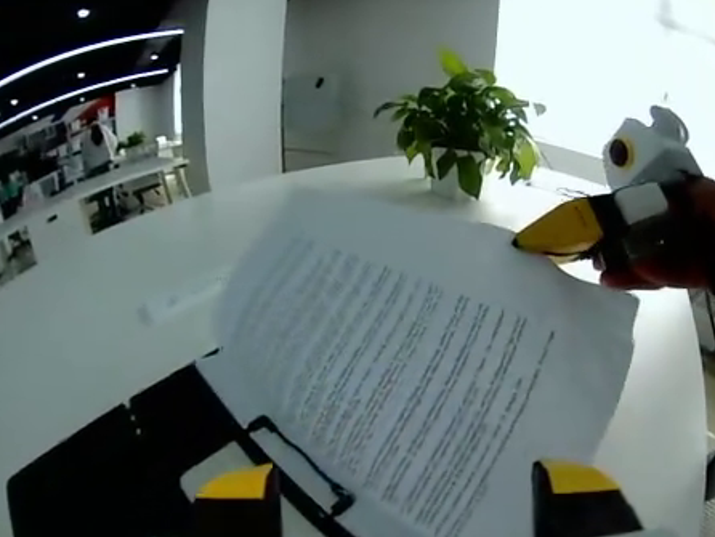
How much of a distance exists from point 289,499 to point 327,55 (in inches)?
141.66

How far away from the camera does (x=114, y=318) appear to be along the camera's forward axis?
366mm

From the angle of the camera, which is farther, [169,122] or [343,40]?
[169,122]

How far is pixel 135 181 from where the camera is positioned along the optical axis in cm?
324.0

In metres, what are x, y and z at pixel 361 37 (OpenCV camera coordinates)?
(-0.049, -2.176, 2.639)

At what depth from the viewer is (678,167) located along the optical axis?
147 millimetres

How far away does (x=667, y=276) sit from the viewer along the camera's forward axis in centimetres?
15.0

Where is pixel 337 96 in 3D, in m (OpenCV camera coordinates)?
(-0.235, -1.634, 2.928)

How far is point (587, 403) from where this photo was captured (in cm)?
12.5

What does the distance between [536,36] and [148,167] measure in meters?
2.886

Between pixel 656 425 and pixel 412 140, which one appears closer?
pixel 656 425

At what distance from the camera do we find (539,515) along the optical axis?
0.211 ft

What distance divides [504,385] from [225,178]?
9.448 ft

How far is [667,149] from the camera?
0.488 ft

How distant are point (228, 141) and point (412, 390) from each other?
283.8 cm

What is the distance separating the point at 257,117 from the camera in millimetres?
2622

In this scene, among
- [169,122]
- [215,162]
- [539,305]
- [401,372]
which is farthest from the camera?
[169,122]

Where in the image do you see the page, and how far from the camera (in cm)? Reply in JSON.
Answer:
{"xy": [417, 380], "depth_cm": 17.1}
